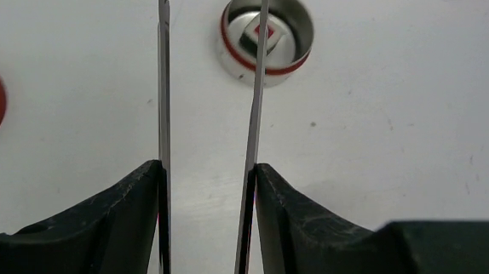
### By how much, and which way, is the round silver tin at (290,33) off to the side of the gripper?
97 millimetres right.

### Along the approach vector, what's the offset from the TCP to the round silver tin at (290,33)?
~296 millimetres.

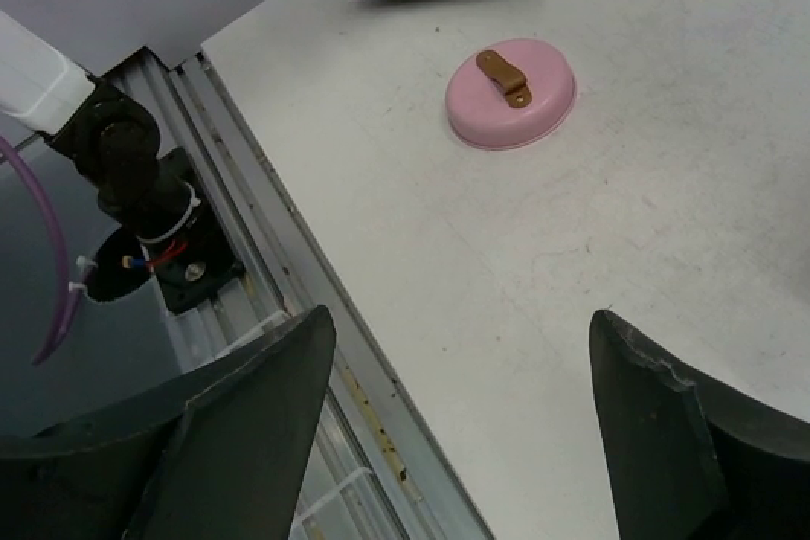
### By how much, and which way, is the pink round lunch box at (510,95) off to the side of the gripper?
23 millimetres right.

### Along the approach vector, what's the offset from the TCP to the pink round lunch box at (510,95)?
~315 millimetres.

